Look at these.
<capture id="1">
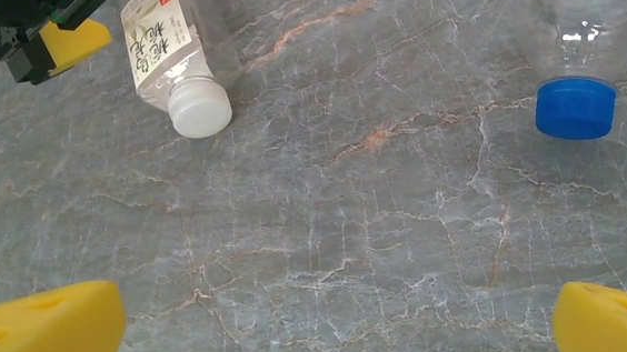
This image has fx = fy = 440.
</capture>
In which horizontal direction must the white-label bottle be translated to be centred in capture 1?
Right
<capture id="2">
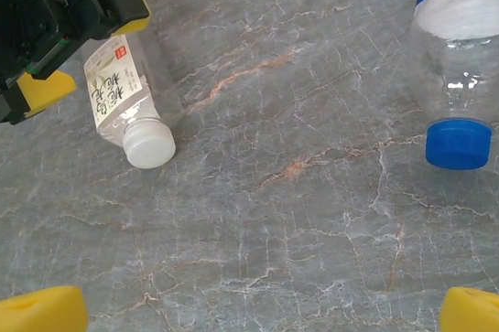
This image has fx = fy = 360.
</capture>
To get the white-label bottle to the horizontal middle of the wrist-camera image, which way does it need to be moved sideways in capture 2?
Right
